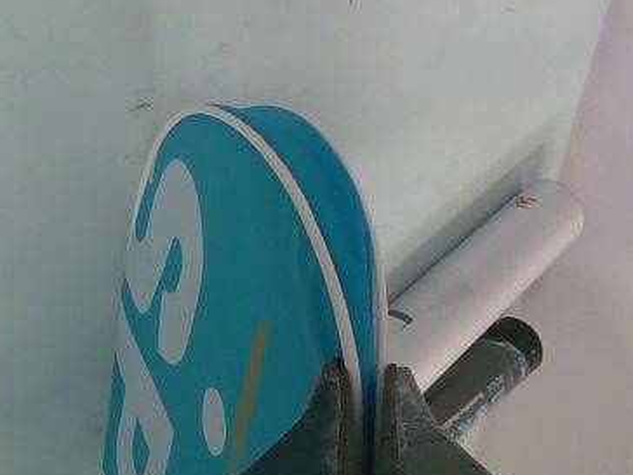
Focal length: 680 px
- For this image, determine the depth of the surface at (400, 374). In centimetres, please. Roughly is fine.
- 13 cm.
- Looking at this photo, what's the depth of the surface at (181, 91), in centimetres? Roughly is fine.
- 31 cm.
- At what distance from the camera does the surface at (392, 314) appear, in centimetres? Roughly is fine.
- 50 cm.
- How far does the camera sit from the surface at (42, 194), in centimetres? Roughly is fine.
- 28 cm.
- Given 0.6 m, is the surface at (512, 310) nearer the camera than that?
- No.
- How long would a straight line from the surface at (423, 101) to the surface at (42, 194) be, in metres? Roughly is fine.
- 0.25 m.
